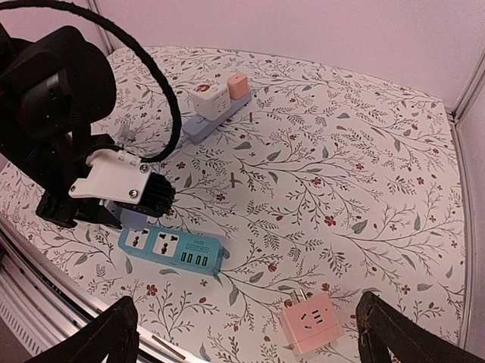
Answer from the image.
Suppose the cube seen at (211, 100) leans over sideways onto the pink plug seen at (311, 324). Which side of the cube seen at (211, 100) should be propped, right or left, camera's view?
right
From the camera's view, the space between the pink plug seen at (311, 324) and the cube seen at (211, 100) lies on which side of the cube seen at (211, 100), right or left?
right
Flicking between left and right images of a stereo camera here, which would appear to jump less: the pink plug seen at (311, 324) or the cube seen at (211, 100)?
the cube
